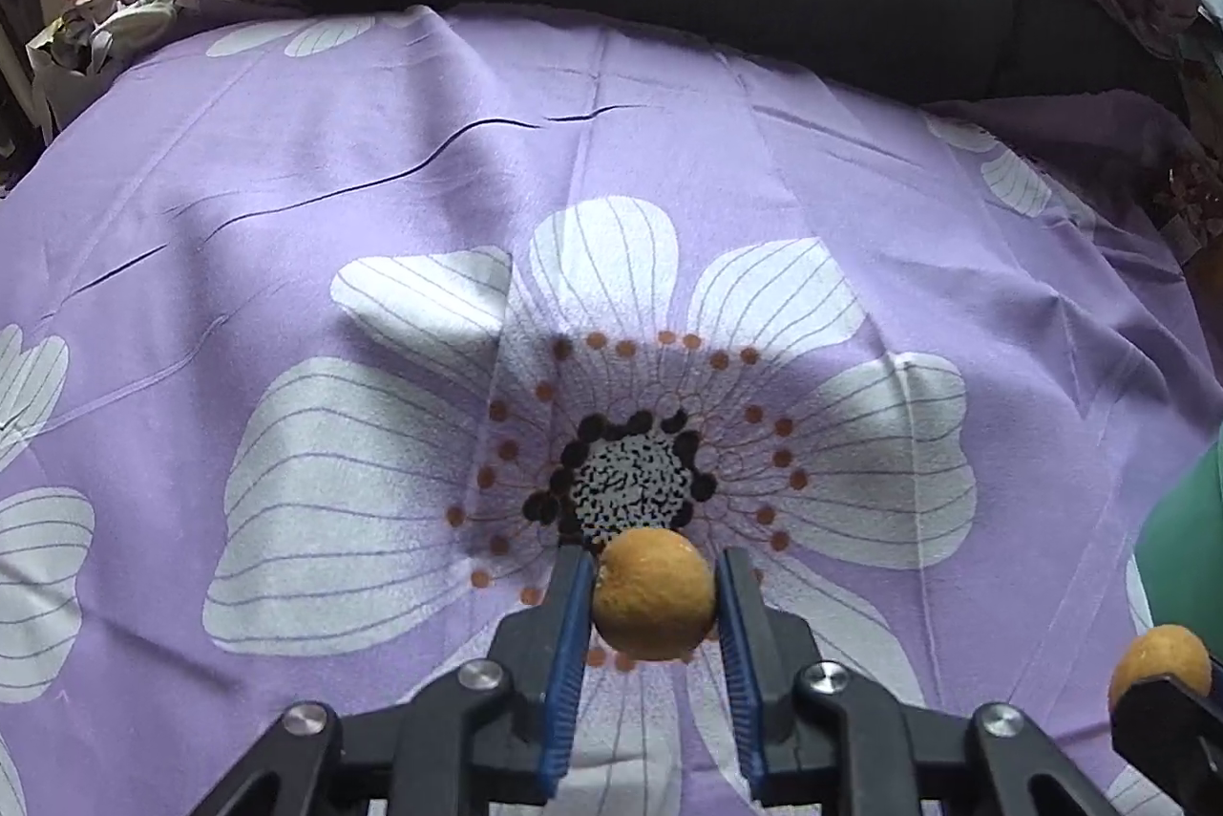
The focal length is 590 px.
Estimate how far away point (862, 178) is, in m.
0.309
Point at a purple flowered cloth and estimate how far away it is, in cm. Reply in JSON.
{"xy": [358, 313], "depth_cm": 15.2}
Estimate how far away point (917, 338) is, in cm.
20.1
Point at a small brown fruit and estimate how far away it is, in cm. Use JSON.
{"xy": [655, 590], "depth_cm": 10.8}
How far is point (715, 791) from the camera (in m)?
0.134
